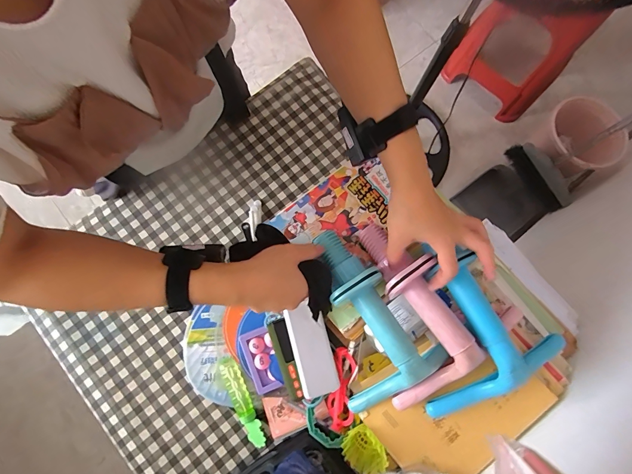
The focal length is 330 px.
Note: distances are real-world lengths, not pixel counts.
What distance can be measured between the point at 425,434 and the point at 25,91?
0.536 metres

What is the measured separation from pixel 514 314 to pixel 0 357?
66.71 inches

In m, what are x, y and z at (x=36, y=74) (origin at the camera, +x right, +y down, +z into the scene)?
(-0.171, -0.099, 0.204)

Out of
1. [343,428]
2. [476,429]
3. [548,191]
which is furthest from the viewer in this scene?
[548,191]

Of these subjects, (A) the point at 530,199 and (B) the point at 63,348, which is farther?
(A) the point at 530,199

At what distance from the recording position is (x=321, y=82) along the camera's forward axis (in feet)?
2.082

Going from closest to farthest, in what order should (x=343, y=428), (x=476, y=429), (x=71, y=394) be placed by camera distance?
(x=476, y=429) < (x=343, y=428) < (x=71, y=394)

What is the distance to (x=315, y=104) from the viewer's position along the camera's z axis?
62.1 cm

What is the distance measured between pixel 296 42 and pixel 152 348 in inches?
49.37

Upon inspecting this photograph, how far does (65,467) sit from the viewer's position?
1.141 metres

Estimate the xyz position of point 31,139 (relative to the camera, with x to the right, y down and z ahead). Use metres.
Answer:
(-0.191, -0.065, 0.225)

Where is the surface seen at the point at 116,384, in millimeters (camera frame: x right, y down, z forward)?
(-314, 232, 527)

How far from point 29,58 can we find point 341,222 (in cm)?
36.0

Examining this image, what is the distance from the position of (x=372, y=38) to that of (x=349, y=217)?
232mm

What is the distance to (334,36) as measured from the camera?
308 millimetres

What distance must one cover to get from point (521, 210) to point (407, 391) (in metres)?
1.064

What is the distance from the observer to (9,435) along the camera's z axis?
3.702 ft

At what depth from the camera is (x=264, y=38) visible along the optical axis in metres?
1.459

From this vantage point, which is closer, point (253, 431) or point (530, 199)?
point (253, 431)

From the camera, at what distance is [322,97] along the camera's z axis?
2.052 feet

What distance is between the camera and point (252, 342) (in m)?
0.516

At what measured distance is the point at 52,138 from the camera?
0.765 ft

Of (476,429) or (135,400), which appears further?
(135,400)
